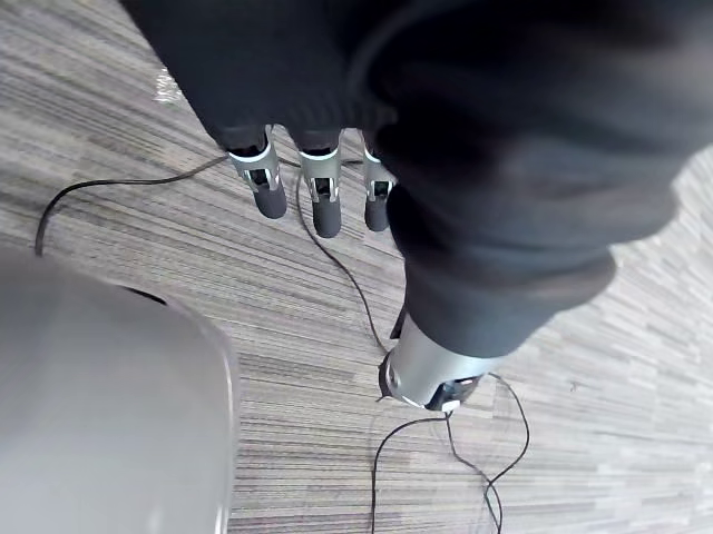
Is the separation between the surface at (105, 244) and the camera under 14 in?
No.
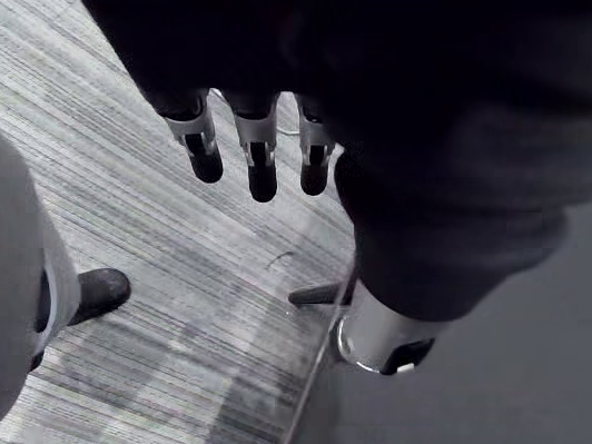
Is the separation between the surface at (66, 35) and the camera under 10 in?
No.
